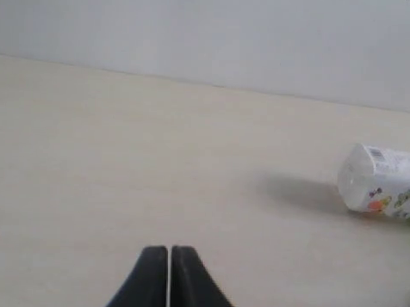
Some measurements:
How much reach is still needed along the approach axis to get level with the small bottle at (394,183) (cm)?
29.6 centimetres more.
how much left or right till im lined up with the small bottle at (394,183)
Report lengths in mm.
For the small bottle at (394,183): 226 millimetres to the right.
